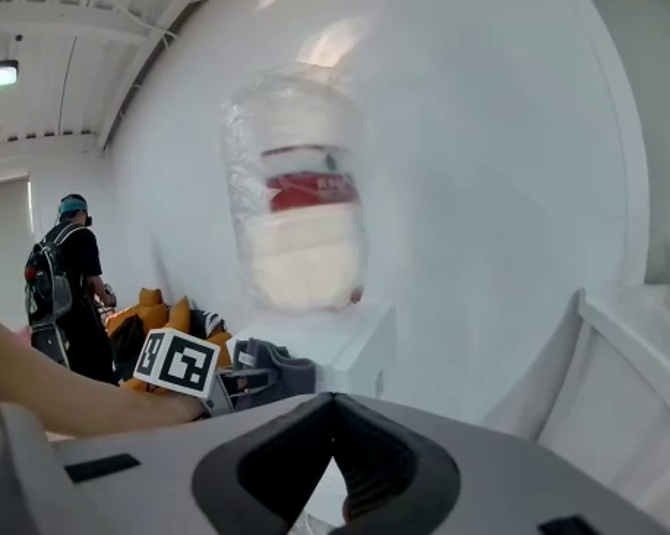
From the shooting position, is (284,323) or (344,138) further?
(284,323)

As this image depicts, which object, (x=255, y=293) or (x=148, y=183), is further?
(x=148, y=183)

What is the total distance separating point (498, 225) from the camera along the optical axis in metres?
0.489

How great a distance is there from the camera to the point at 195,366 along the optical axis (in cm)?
21.5

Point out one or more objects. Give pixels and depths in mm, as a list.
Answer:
- bottle (300, 199): 323 mm

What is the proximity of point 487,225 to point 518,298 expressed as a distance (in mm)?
219

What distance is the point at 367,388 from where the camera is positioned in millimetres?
347

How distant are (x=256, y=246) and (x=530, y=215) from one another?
2.065 ft

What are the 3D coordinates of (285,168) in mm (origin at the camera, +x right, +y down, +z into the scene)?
(-73, -147, 314)

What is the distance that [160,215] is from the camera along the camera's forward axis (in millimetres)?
1315

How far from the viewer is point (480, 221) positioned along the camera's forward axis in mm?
509

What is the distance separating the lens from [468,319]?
56.6 cm

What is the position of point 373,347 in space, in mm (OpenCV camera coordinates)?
(68, 141, 372)

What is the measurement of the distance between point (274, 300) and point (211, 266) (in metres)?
0.942

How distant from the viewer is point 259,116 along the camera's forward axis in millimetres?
312

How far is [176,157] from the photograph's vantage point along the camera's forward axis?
1098 millimetres

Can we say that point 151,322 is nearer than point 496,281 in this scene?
No

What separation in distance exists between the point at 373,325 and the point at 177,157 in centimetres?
143.6
